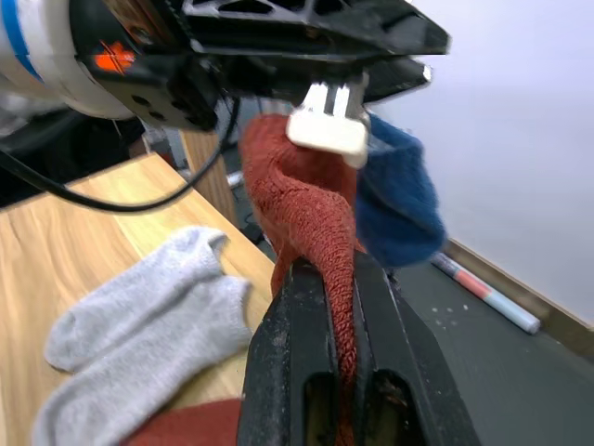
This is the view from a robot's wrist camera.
Estimate how far from the lens the red fabric at pixel (x=311, y=224) is.
8.3cm
I want to know how far the point at (x=375, y=346) is from the camera.
6.0cm
Work out which of the point at (x=175, y=35) and the point at (x=371, y=369) is closer to the camera.
the point at (x=371, y=369)
What's the depth of the point at (x=71, y=105) in this frame?
13.9cm
What's the range from the camera to the point at (x=274, y=347)?
6.2cm
Straight-line distance, the point at (x=332, y=134) to the red fabric at pixel (x=311, y=224)?
3.2cm
Is it the point at (x=96, y=334) or the point at (x=332, y=134) that's closer to the camera?
the point at (x=332, y=134)
Estimate the true distance between the point at (x=371, y=369) and the point at (x=96, y=334).
30.7cm
